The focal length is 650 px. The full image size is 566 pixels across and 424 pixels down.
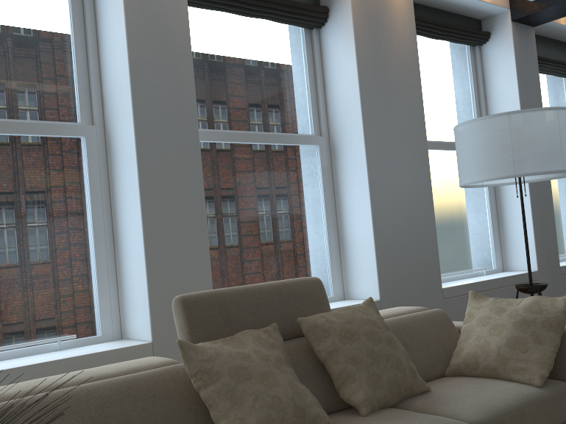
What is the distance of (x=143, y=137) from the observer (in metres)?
3.34

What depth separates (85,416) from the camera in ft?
6.90

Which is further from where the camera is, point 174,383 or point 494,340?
point 494,340

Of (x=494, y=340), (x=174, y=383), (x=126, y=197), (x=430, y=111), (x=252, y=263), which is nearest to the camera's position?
(x=174, y=383)

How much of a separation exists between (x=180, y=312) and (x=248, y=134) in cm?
190

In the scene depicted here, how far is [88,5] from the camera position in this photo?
11.7 ft

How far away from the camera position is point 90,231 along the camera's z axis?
3.45 metres

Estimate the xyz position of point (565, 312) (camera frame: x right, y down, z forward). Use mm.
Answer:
(1309, 468, 3080)

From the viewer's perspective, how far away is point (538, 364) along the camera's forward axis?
295 cm

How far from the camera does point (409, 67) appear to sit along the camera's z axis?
4861mm

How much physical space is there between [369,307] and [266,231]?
1.34 meters

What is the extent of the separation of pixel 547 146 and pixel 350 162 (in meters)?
1.34

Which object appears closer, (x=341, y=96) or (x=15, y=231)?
(x=15, y=231)

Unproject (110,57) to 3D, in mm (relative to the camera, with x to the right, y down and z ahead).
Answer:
(-922, -827, 3470)

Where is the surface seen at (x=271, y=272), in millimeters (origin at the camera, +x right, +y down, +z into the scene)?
(-77, 398, 4243)

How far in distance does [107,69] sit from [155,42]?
1.00ft

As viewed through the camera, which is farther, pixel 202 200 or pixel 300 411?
pixel 202 200

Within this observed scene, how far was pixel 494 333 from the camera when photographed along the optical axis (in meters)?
3.13

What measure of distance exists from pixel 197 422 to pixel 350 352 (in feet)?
2.43

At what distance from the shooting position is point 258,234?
4.20 m

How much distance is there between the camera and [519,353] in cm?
300

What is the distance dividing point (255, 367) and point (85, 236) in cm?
147

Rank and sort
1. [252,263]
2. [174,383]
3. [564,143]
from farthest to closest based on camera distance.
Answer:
1. [252,263]
2. [564,143]
3. [174,383]
